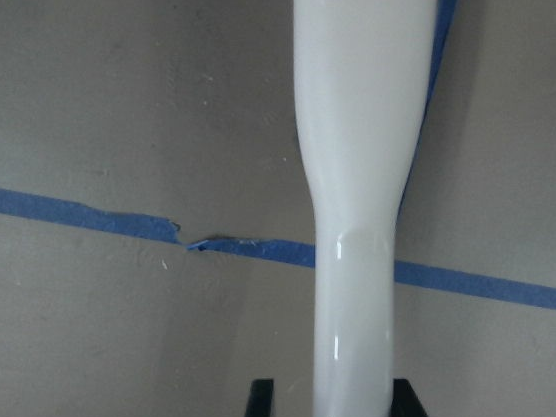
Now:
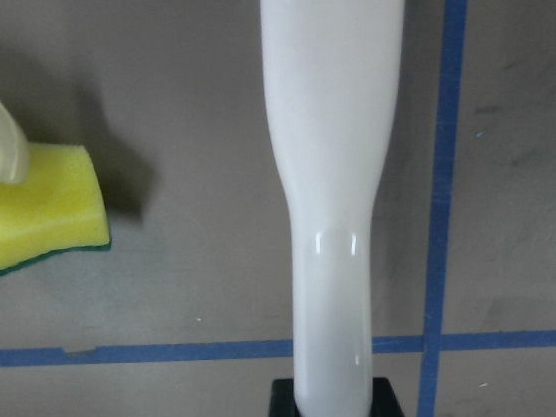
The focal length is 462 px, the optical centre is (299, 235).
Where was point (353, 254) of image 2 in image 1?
moved
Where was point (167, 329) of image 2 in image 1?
out of view
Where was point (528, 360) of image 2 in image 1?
out of view
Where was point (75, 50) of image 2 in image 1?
out of view
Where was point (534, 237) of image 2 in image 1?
out of view
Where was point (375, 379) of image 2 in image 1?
on the gripper
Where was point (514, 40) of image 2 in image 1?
out of view
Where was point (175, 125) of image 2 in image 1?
out of view
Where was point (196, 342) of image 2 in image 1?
out of view
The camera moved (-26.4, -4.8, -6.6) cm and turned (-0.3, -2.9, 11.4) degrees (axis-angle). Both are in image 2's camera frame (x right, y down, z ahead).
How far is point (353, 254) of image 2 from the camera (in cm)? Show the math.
Same point in image 1: it moved, so can't triangulate
Depth ≈ 13.7 cm
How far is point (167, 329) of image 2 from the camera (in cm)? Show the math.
Same point in image 1: out of view, so can't triangulate
Depth ≈ 23.5 cm
